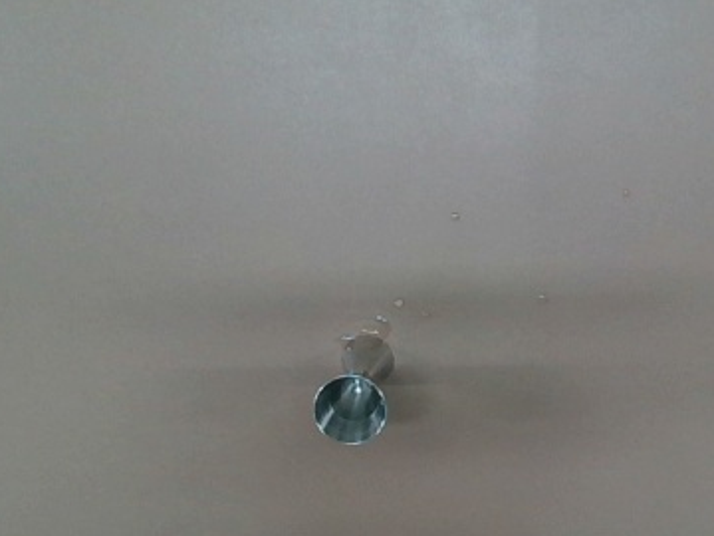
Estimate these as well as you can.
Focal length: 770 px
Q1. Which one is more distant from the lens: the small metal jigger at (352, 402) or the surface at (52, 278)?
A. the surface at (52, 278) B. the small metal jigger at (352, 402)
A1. A

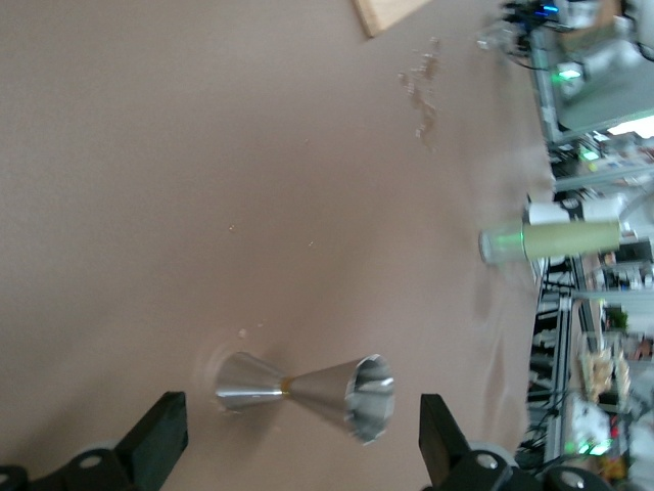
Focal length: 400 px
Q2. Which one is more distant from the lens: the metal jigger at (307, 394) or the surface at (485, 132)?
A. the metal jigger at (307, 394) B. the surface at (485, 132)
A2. B

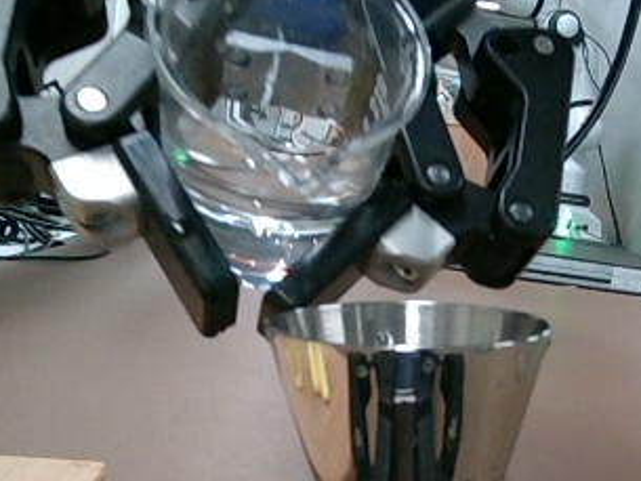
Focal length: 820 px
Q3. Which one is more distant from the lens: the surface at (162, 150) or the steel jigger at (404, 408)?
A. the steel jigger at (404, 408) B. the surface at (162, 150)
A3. B

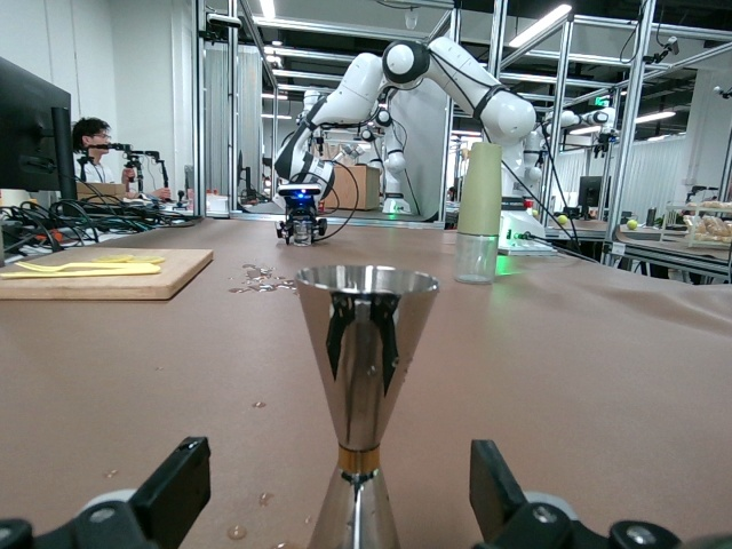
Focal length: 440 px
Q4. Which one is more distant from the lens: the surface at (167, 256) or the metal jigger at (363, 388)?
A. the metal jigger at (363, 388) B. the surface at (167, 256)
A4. B

